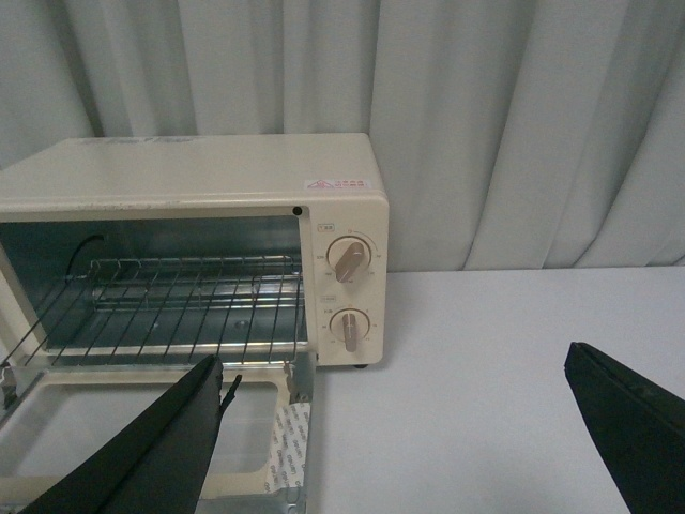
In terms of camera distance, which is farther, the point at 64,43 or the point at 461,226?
the point at 461,226

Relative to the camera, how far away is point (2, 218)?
12.84 inches

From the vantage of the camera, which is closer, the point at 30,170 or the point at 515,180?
the point at 30,170

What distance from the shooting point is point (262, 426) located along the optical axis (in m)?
0.394

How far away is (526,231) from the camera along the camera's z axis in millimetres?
573

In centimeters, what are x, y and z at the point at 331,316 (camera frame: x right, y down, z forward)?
(-1.1, 5.0, 39.1)

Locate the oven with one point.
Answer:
(193,177)

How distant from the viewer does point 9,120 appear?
474 millimetres

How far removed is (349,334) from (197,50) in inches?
13.09

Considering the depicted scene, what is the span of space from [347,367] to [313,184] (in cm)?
20.8

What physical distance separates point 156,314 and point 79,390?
0.340 ft

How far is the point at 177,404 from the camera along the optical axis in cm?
8.0

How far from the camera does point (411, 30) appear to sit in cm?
43.7

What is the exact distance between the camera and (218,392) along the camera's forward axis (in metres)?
0.100

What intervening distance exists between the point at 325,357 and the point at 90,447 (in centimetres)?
22.3

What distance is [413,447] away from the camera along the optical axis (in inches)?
14.85

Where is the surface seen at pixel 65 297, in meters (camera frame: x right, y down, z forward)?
(-0.288, 0.036, 0.439)

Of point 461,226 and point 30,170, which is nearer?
point 30,170
